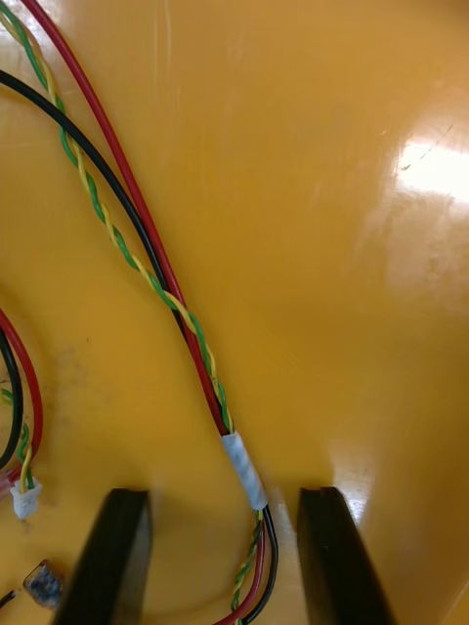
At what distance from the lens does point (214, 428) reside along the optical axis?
92 mm

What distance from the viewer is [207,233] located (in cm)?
7.9

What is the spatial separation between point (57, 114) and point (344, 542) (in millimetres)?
103

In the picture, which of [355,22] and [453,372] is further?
[453,372]

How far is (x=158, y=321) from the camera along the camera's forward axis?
84 millimetres

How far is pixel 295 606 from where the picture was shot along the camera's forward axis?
0.112 meters

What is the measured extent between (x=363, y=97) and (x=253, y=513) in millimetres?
100

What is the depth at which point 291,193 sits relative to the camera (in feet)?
0.253

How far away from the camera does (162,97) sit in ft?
0.232

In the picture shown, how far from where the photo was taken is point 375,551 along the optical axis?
107mm

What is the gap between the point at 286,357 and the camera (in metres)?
0.088

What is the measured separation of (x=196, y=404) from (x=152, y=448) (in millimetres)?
16

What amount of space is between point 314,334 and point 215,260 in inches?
1.09

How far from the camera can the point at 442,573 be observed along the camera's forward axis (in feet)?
0.364

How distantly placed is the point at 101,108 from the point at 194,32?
22mm

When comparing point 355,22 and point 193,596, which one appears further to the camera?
point 193,596

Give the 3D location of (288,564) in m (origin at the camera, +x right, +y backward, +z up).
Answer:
(0.018, -0.107, -0.071)

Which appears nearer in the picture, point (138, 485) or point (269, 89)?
point (269, 89)

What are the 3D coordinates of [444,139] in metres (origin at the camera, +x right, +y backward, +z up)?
(0.043, -0.076, 0.034)

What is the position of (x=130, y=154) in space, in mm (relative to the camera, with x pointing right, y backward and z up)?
(-18, -74, 30)

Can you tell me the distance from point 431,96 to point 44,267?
8.3cm
